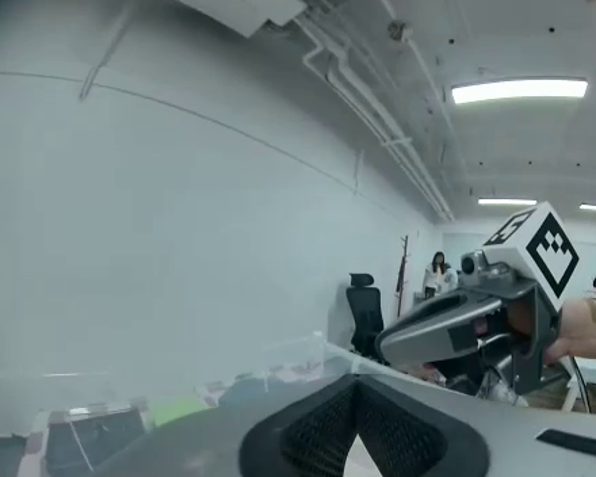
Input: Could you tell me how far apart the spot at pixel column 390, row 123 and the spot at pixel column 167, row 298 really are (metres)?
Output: 2.49 m
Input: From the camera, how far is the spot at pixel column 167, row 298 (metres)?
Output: 1.24 m
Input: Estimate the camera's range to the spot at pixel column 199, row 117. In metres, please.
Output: 1.38 m
